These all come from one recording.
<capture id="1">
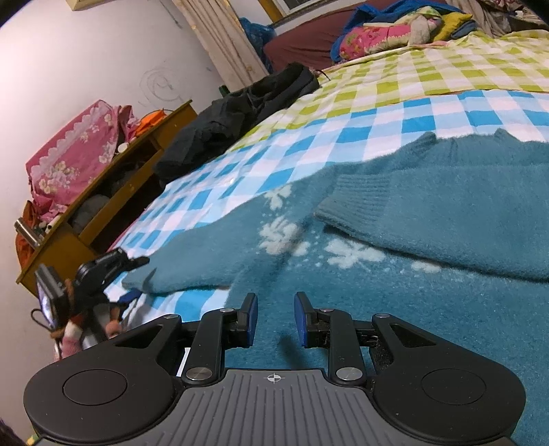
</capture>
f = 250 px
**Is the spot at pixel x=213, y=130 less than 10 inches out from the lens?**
no

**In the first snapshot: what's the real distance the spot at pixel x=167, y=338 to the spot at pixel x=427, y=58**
35.2 inches

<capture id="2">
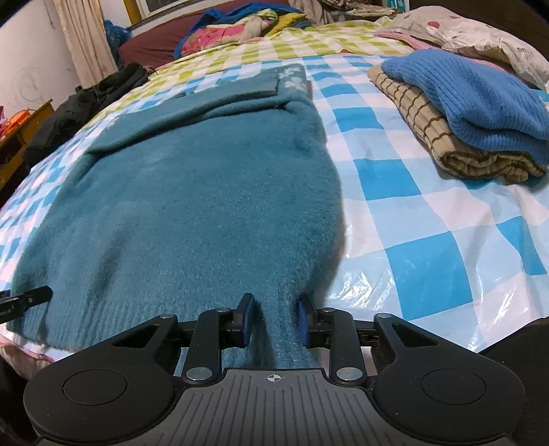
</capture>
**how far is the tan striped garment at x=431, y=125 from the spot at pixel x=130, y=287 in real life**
12.7 inches

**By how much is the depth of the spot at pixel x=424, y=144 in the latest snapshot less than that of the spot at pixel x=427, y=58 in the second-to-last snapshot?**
11.4 inches

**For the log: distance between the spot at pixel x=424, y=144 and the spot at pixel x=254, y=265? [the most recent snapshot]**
9.3 inches

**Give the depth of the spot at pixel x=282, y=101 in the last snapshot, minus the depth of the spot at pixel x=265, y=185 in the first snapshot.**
-3.8 inches

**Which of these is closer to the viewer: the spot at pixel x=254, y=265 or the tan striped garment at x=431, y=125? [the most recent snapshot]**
the spot at pixel x=254, y=265

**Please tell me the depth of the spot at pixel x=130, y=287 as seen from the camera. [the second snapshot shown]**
7.3 inches

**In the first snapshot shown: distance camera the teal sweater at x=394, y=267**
6.9 inches

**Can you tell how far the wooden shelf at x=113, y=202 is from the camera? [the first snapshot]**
39.3 inches

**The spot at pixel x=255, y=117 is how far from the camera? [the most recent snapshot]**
12.2 inches

